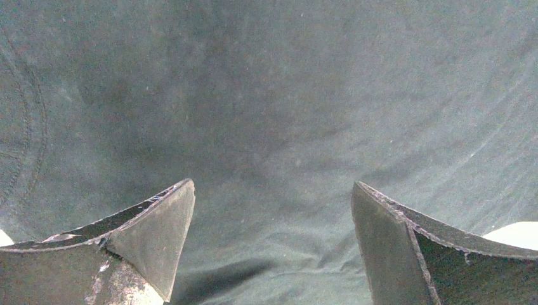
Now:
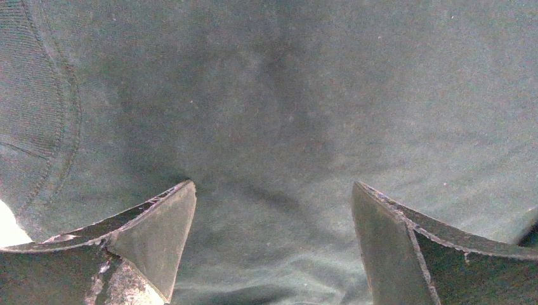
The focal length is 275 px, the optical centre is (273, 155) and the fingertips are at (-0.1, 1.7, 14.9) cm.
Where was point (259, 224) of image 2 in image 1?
[230, 203]
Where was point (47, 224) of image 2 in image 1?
[24, 220]
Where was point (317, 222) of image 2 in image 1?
[285, 193]
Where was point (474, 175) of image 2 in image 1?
[414, 130]
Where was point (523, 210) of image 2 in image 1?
[466, 156]
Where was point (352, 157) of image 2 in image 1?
[303, 125]
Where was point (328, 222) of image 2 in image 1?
[295, 192]
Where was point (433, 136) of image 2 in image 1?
[370, 99]
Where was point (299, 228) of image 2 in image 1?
[268, 201]
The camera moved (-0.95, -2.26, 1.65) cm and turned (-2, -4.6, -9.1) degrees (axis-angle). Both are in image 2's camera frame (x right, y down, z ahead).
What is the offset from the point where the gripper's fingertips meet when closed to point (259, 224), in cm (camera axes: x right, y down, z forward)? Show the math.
Match in image 1: (230, 203)
Lens distortion: small
Corrected for the turn = (230, 203) rotated by (2, 4.6, 9.1) degrees = (246, 187)
Shift in y = 187 - 224 = -37 px
Pixels from centre = 187 - 155 = 32 px
Depth = (focal length * move down - pixels from centre * move ahead) / shift = (275 * (-2.26) - 32 * 1.65) / (-37) = (-621.5 - 52.8) / (-37) = -674.3 / (-37) = 18.2 cm
Right of the camera = (x - centre x) * depth / focal length = (259 - 273) * 18.2 / 275 = -0.9 cm
Down from the camera = (y - centre y) * depth / focal length = (224 - 155) * 18.2 / 275 = 4.6 cm
From the fingertips = (right, down, depth) - fingertips = (-0.9, 4.6, 18.2) - (-0.1, 1.7, 14.9) = (-0.8, 2.9, 3.3) cm
Between the fingers? no
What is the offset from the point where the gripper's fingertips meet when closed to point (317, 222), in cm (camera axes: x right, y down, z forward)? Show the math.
Match in image 1: (285, 193)
Lens distortion: small
Corrected for the turn = (285, 193) rotated by (2, 4.6, 9.1) degrees = (302, 187)
Shift in y = 187 - 222 = -35 px
Pixels from centre = 187 - 155 = 32 px
Depth = (focal length * move down - pixels from centre * move ahead) / shift = (275 * (-2.26) - 32 * 1.65) / (-35) = (-621.5 - 52.8) / (-35) = -674.3 / (-35) = 19.3 cm
Right of the camera = (x - centre x) * depth / focal length = (317 - 273) * 19.3 / 275 = 3.1 cm
Down from the camera = (y - centre y) * depth / focal length = (222 - 155) * 19.3 / 275 = 4.7 cm
From the fingertips = (right, down, depth) - fingertips = (3.1, 4.7, 19.3) - (-0.1, 1.7, 14.9) = (3.2, 3.0, 4.4) cm
Between the fingers? no
